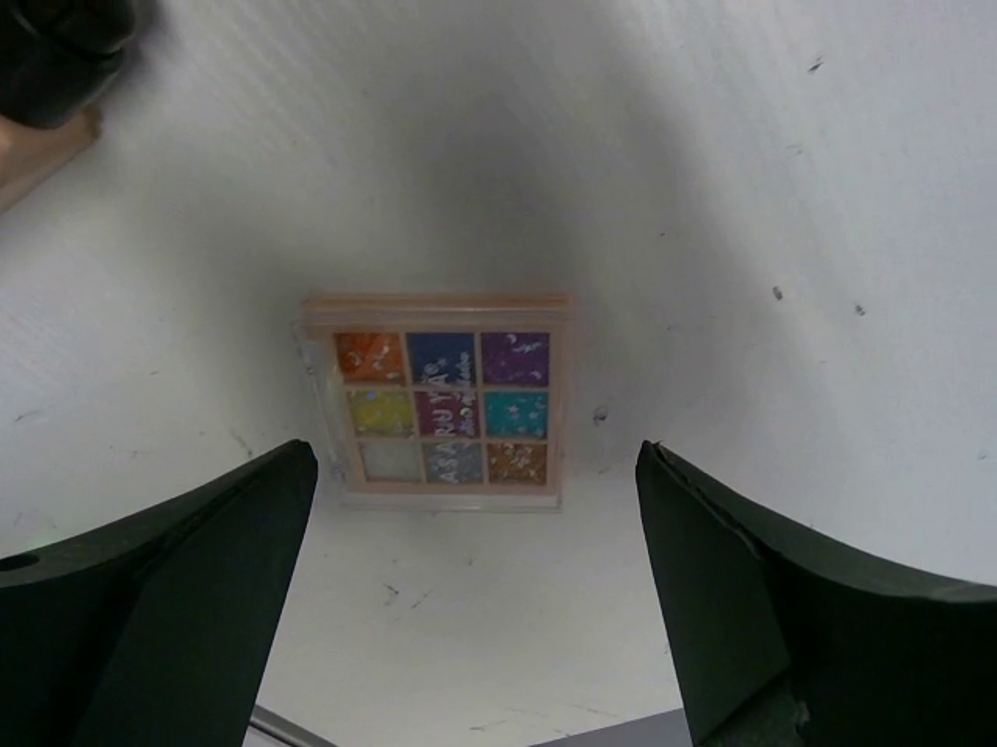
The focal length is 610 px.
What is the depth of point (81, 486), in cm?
21.0
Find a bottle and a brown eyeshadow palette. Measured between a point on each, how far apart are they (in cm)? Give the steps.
Bottle: pixel (59, 45), depth ≈ 10.2 cm
Brown eyeshadow palette: pixel (441, 388), depth ≈ 16.9 cm
Difference across the image ≈ 8.3 cm
Depth difference = 16.9 − 10.2 = 6.7 cm
Distance = √(difference across the image² + depth difference²) = √(8.3² + 6.7²) = 10.7 cm
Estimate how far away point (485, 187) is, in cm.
13.7
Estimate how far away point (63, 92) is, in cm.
10.8
